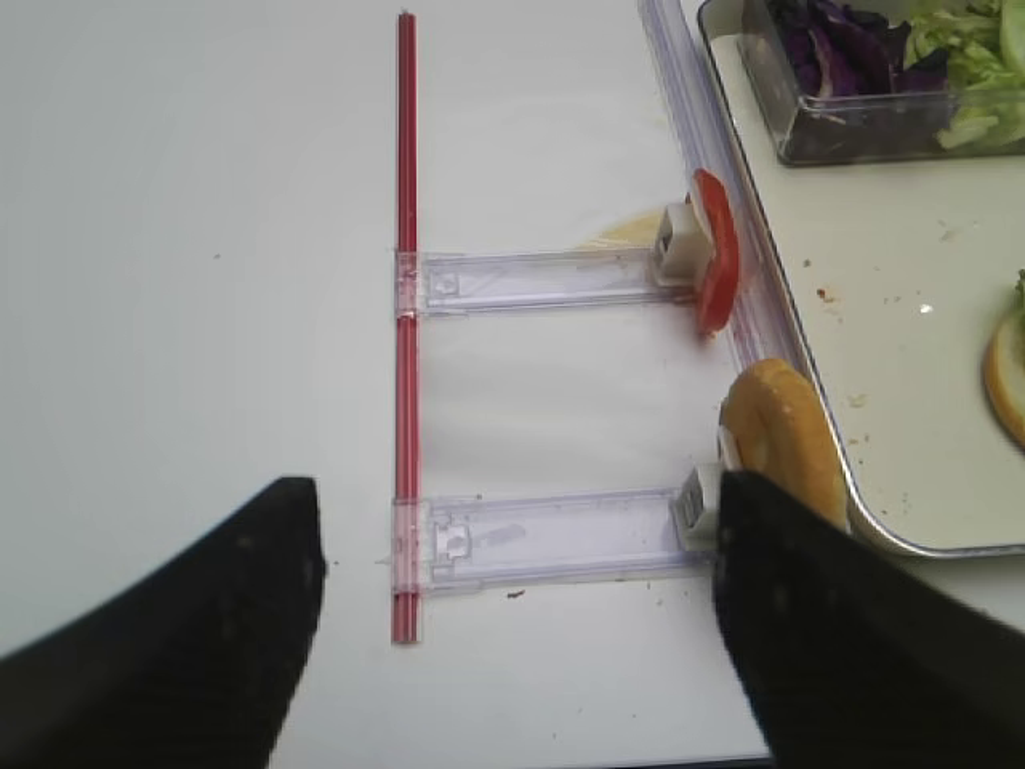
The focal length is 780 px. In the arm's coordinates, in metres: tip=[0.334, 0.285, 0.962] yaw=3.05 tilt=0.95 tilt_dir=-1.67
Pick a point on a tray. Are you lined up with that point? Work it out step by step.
Tray: pixel (897, 537)
Where the gripper would land if lowered straight down: (507, 722)
Error right in the picture ≈ 0.153 m
Error up in the picture ≈ 0.063 m
Picture right, in the arm's axes = (cos(yaw), sin(yaw)) = (cos(3.05), sin(3.05)) = (-0.996, 0.091)
Picture up, in the arm's axes = (-sin(yaw), cos(yaw)) = (-0.091, -0.996)
Move = error right * picture right + error up * picture up = 0.153 * (-0.996, 0.091) + 0.063 * (-0.091, -0.996) = (-0.158, -0.049) m
Target = tip + move = (0.334, 0.285) + (-0.158, -0.049) = (0.176, 0.236) m
Length of the move = sqrt((-0.158)^2 + (-0.049)^2) = 0.165 m
Lined up (within 0.02 m)? 0.165 >= 0.02, so no
